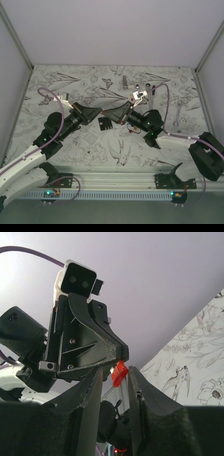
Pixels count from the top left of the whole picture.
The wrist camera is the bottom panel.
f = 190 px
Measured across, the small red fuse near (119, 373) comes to 1.7 cm.
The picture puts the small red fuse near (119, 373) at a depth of 14.4 cm.
